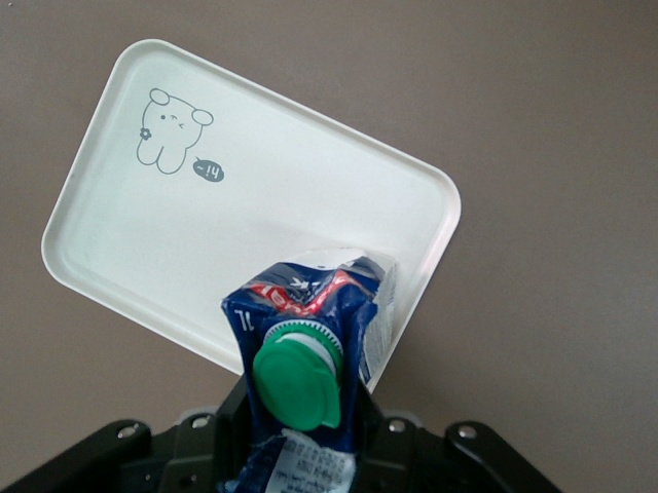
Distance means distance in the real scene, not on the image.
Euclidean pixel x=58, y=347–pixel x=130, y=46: 0.27 metres
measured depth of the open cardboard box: no open cardboard box in this image
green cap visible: yes
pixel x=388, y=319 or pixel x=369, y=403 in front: pixel x=369, y=403
